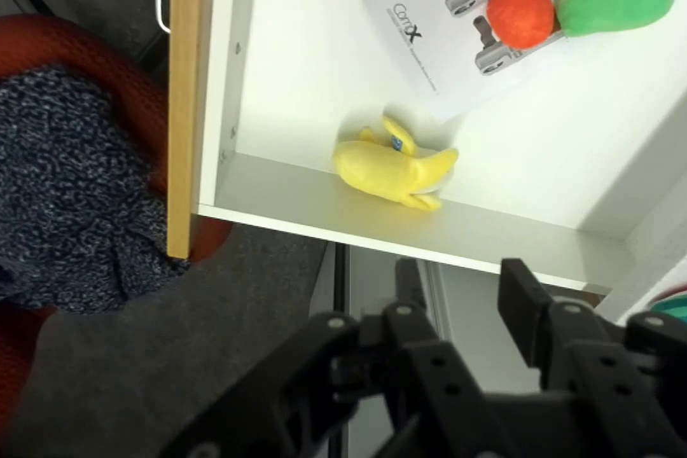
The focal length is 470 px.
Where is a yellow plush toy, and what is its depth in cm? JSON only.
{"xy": [392, 172], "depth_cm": 45.7}
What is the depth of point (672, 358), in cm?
11.0
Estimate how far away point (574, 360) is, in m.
0.098
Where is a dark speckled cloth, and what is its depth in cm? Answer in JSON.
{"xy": [65, 214], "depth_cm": 68.8}
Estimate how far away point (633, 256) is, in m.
0.553
